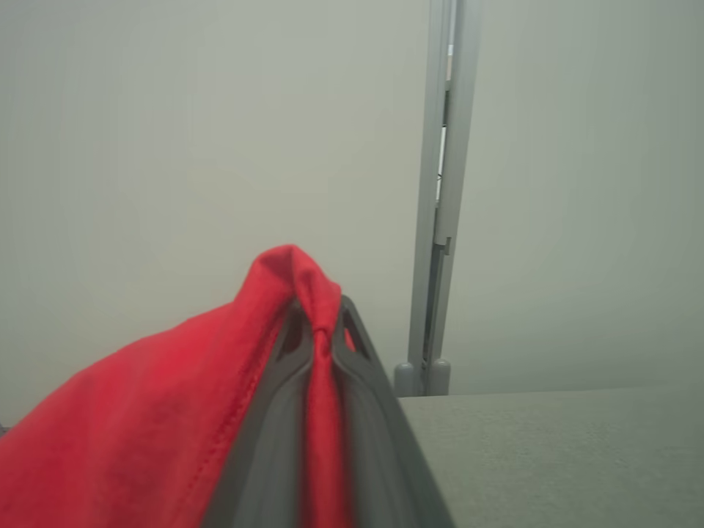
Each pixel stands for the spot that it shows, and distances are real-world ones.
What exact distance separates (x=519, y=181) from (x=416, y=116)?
20.9 centimetres

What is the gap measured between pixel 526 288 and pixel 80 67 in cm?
83.8

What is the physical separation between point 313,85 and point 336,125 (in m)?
0.068

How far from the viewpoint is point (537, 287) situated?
69.8cm

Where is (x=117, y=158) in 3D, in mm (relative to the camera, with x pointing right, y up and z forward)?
(-386, 176, 570)

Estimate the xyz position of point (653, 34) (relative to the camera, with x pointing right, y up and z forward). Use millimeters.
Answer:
(451, 343, 558)

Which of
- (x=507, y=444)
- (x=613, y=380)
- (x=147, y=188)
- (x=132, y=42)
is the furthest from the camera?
(x=613, y=380)

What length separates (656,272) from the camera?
2.271 ft

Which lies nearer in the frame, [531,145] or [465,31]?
[465,31]

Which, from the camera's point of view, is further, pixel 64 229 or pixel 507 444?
pixel 64 229

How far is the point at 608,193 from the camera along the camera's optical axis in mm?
640

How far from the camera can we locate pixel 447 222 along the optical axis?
65.2 centimetres

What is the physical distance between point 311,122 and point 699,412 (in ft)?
2.095

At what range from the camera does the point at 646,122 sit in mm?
602

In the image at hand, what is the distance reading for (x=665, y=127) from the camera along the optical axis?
0.606m

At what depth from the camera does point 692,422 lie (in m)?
0.413

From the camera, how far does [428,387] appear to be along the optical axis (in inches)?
30.31
